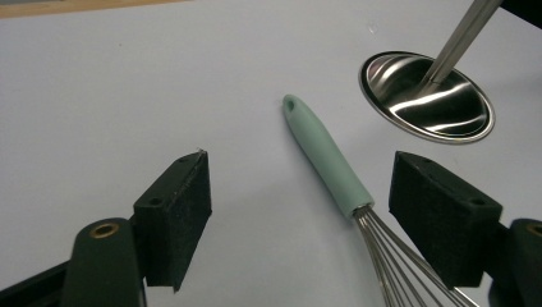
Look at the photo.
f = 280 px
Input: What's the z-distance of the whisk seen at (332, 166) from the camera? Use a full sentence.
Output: In this image, the depth of the whisk seen at (332, 166) is roughly 8.0 inches.
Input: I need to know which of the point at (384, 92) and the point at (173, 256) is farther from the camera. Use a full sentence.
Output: Seen from the camera, of the point at (384, 92) and the point at (173, 256) the further one is the point at (384, 92).
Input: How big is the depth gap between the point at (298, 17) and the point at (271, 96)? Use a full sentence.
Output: Relative to the point at (271, 96), the point at (298, 17) is further back by 4.1 inches.
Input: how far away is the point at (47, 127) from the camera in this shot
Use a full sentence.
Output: The z-distance from the camera to the point at (47, 127) is 8.7 inches.
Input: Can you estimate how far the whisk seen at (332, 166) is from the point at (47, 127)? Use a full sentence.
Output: Going straight from the point at (47, 127) to the whisk seen at (332, 166) covers 9.0 inches.
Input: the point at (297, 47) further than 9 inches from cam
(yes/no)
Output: Yes.
